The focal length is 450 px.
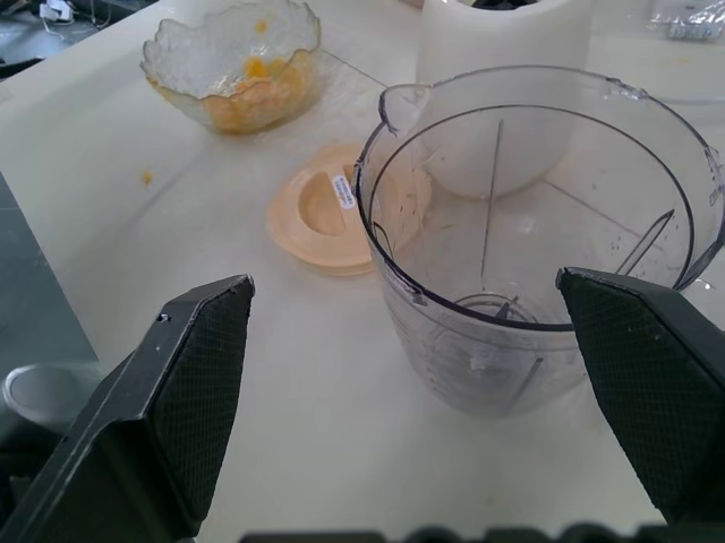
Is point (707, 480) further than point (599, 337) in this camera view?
No

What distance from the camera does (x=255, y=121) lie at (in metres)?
0.429

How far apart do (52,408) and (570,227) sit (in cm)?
46.2

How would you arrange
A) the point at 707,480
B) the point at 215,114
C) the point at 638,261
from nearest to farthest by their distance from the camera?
the point at 707,480 → the point at 638,261 → the point at 215,114

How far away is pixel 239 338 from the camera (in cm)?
9.3

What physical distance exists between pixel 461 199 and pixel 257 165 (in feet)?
0.808

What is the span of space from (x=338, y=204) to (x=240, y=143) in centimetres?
15.2

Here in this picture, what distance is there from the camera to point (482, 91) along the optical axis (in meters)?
0.182

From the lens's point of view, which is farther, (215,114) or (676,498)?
(215,114)

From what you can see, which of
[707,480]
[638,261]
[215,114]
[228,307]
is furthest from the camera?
[215,114]

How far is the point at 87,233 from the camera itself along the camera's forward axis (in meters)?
0.407

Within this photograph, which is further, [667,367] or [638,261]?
[638,261]

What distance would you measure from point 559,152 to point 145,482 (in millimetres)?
195

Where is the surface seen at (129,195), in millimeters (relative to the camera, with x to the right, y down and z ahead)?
(-216, -72, 423)

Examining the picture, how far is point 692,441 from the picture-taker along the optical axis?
63 mm

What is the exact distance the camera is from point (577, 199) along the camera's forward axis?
0.206m

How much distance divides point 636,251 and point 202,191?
0.350 m

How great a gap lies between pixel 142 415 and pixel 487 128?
18.2cm

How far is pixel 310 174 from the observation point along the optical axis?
36.5cm

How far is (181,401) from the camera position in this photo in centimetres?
6.4

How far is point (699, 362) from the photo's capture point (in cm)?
6.1

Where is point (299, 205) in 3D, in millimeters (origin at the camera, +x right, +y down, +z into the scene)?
(-46, -52, 358)

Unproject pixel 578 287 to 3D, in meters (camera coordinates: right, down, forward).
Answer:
(0.048, 0.004, 0.097)
